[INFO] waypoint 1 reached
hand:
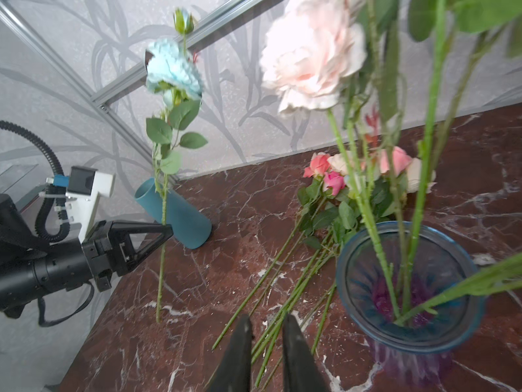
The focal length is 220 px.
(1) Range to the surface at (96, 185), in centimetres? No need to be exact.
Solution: 29
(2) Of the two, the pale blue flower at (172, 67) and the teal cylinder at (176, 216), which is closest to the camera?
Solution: pale blue flower
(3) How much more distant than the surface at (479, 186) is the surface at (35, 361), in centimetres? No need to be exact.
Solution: 21
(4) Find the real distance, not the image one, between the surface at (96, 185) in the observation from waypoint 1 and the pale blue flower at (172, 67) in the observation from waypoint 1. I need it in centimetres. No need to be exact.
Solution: 17
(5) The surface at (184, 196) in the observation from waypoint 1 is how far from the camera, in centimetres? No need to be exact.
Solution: 88
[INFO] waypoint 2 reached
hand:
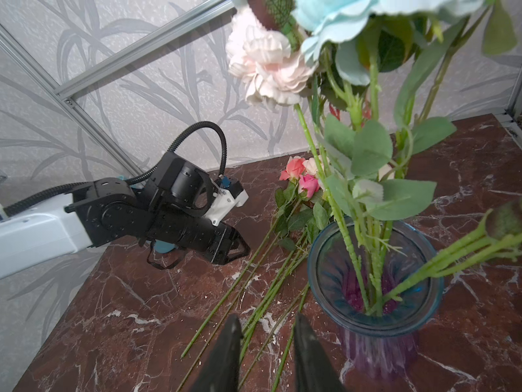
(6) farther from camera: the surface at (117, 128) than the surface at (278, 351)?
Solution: Yep.
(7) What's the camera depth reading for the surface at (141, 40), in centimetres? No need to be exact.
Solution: 54
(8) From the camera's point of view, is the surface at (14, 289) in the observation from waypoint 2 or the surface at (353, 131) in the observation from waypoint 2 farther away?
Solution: surface at (14, 289) in the observation from waypoint 2
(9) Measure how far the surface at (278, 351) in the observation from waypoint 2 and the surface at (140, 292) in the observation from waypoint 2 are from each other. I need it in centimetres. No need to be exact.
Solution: 40
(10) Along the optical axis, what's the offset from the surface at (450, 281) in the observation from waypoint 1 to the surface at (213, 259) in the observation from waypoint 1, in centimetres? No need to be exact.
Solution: 42
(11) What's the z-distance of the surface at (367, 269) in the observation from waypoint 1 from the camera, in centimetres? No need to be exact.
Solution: 22
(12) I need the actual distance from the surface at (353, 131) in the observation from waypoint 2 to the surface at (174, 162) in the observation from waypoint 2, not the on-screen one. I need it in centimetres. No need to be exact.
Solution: 26
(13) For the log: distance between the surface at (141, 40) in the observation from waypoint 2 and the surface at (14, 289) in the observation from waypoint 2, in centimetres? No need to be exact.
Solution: 71
